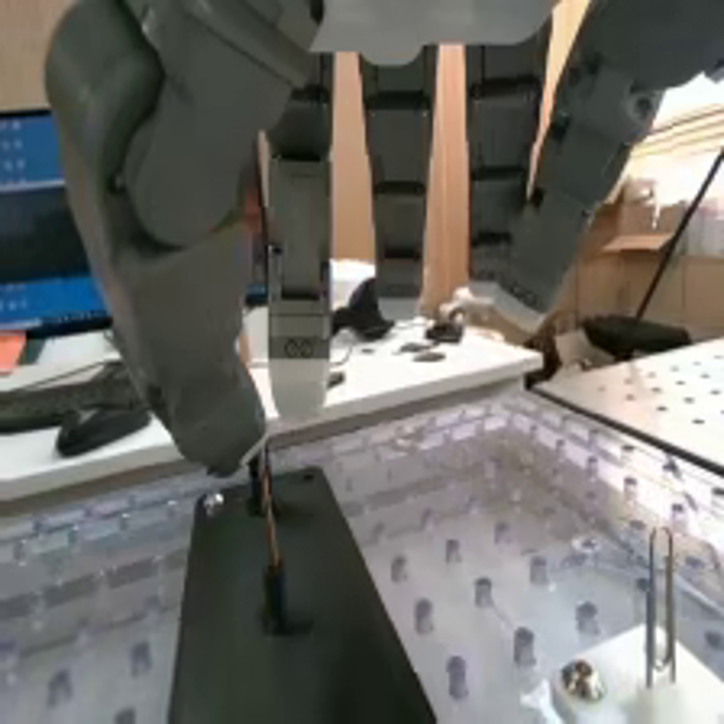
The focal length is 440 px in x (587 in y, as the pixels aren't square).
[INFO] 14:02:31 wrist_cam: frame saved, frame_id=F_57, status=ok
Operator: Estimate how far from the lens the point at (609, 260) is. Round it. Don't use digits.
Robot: two hundred ninety-five centimetres
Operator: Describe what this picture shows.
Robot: A grey robot hand reaches down to a black plate with a thin wire on a clear pegged surface, with a white desk, a computer screen and a mouse behind it.
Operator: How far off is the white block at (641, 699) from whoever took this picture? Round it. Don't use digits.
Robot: eleven centimetres
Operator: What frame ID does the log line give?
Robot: F_57
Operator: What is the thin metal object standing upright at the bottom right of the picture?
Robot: A paper clip-shaped metal loop
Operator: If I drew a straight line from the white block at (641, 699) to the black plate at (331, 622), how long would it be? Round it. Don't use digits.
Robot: nine centimetres
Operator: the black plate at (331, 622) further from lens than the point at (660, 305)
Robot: nope
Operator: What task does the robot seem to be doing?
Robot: It seems to be handling a thin wire or cable on a black plate.
